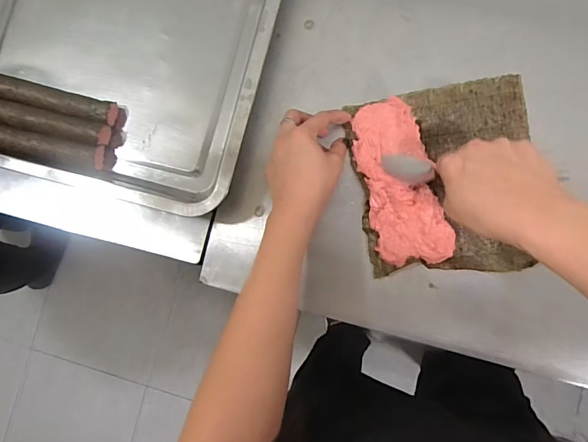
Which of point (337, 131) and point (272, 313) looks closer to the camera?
point (272, 313)

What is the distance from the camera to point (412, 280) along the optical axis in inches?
17.52

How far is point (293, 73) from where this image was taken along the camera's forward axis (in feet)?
1.571

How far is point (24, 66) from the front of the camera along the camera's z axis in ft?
1.610

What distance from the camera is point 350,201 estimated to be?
1.505 ft

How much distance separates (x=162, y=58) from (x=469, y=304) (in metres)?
0.442

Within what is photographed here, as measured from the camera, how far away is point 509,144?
339mm

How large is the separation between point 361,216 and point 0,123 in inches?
16.84

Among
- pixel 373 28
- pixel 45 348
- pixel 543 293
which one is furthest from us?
pixel 45 348

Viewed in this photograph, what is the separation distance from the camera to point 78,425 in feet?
4.186

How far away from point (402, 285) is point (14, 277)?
46.09 inches

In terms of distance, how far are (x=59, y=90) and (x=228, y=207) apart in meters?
0.244

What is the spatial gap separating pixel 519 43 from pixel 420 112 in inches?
5.33

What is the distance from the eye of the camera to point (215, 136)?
1.558 ft

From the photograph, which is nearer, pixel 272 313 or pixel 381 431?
pixel 272 313

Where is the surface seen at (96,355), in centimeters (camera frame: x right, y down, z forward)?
(-61.3, 41.4, 125.4)

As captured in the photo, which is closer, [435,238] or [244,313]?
[244,313]

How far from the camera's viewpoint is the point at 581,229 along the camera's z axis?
0.951ft

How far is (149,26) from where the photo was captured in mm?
491

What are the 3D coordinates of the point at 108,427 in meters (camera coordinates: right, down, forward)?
(-0.569, 0.634, 1.247)

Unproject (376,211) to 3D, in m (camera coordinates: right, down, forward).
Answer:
(0.087, -0.010, 0.445)

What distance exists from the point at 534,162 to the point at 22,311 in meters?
1.400

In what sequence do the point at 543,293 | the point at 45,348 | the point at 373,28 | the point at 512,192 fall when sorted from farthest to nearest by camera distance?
the point at 45,348, the point at 373,28, the point at 543,293, the point at 512,192
